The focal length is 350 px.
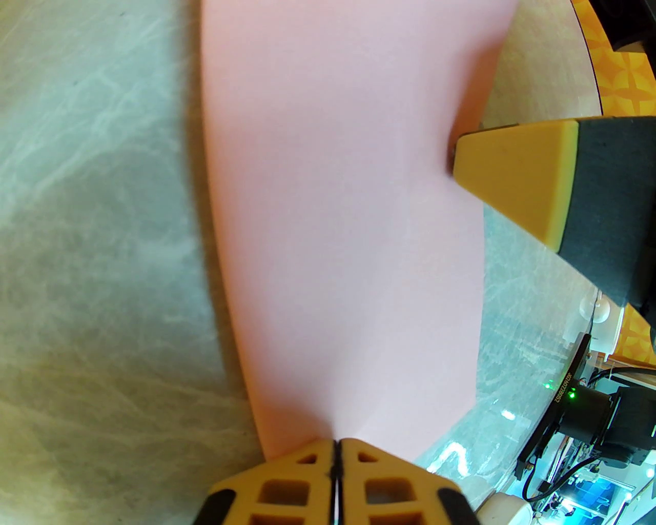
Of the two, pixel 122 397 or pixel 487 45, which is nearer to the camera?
pixel 122 397

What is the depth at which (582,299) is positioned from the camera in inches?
10.87

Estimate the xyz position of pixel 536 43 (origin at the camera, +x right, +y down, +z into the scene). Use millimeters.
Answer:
(123, -136, 132)

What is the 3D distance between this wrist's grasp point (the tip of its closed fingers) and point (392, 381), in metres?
0.030

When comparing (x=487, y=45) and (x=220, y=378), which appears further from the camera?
(x=487, y=45)

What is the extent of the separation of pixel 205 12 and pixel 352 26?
1.42 inches

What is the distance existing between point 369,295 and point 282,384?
31 millimetres

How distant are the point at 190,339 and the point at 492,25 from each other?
6.27 inches

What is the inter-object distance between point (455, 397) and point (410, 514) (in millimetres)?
85

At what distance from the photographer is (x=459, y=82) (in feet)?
0.307

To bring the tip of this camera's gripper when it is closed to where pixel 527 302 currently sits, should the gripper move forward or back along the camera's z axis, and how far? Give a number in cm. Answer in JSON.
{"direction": "forward", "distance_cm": 6.9}

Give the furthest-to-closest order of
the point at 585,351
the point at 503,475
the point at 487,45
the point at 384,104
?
the point at 585,351
the point at 503,475
the point at 487,45
the point at 384,104

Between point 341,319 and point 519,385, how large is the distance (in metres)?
0.172

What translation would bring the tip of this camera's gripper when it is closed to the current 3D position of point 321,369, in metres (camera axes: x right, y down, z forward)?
(0.004, -0.023, -0.009)

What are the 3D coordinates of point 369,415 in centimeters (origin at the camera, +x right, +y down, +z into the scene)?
(1.3, 4.3, 9.8)

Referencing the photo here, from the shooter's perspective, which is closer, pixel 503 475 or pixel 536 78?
pixel 536 78

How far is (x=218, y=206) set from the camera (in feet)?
0.197

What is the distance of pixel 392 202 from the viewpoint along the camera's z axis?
85 mm

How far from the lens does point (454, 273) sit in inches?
4.28

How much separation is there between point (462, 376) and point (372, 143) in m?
0.101

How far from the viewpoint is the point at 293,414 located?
0.081 m

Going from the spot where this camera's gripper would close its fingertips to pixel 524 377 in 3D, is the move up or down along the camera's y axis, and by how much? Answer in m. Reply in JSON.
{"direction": "down", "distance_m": 0.021}

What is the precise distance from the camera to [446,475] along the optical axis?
15.3 cm

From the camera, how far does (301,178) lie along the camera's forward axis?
0.068m

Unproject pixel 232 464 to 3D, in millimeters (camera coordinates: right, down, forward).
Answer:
(-24, 47, 74)

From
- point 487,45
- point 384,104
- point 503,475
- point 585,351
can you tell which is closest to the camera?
point 384,104

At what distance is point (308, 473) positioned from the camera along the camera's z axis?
0.069 m
